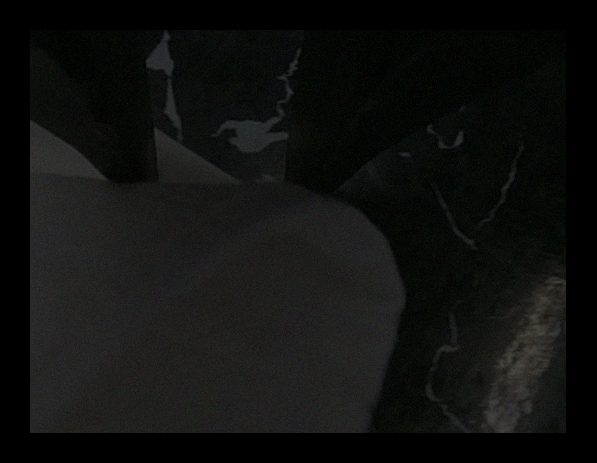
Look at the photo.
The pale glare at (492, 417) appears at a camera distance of 13.1 cm.
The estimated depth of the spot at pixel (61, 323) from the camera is 12.9 cm.
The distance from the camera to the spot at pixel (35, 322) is 12.9 cm.
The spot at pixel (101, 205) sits 14.0 cm from the camera.
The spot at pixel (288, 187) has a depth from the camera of 14.4 cm.
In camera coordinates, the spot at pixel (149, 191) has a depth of 14.3 cm.
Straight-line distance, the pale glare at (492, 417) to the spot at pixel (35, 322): 8.9 cm.
